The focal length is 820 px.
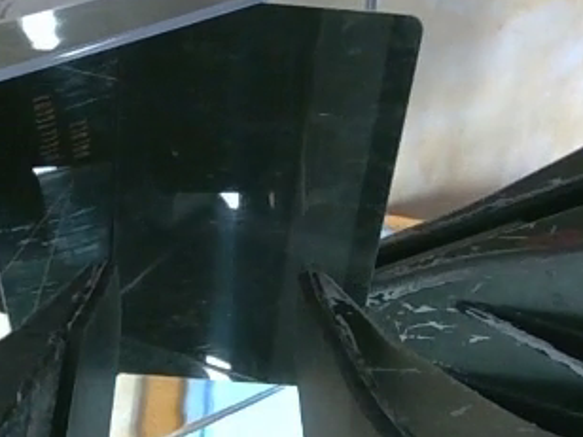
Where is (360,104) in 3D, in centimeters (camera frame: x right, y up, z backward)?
(1.2, 2.1, -15.1)

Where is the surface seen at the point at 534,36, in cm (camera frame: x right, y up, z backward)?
(8.1, 6.2, -28.4)

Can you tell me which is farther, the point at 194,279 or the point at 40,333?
the point at 194,279

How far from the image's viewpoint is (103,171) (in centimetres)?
14.9

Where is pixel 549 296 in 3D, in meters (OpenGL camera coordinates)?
(0.048, -0.014, -0.161)

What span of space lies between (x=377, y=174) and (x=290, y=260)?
0.080 ft

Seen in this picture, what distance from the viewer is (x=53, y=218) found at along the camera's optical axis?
151 millimetres

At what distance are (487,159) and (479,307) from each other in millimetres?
143

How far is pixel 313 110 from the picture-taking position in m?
0.15

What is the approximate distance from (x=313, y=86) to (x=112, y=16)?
0.04 metres

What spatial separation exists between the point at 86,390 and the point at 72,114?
0.184ft

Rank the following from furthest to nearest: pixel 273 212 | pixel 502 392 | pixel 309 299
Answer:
pixel 502 392 > pixel 273 212 > pixel 309 299

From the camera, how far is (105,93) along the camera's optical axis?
5.60 inches

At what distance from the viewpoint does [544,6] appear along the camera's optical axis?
28.0cm

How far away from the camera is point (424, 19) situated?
24.9 centimetres

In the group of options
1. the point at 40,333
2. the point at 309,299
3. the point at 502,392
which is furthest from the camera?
the point at 502,392

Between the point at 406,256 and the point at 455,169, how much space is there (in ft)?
0.41

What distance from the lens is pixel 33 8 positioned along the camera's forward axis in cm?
13.8

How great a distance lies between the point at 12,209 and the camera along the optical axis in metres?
0.15

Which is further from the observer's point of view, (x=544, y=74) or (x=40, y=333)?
(x=544, y=74)

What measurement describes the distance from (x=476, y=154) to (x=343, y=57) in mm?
157

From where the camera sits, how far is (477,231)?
0.17 metres

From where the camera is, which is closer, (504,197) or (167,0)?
(167,0)
